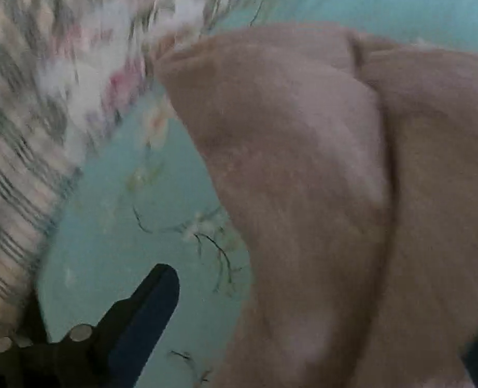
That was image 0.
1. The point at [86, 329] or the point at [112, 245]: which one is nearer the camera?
The point at [86, 329]
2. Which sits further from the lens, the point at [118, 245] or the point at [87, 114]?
The point at [87, 114]
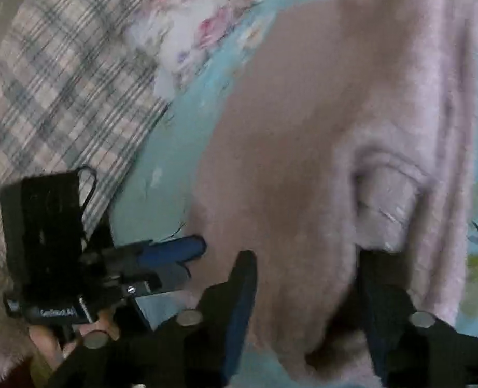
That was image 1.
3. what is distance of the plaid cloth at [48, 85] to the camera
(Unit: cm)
53.2 cm
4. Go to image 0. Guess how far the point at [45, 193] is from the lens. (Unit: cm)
55.2 cm
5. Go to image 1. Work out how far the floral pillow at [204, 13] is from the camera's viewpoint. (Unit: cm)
58.4 cm
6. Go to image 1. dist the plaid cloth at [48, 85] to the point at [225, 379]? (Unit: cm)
65.5 cm
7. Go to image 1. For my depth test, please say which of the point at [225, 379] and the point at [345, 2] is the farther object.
The point at [345, 2]
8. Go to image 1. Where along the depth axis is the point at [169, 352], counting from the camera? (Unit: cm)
7.0 cm
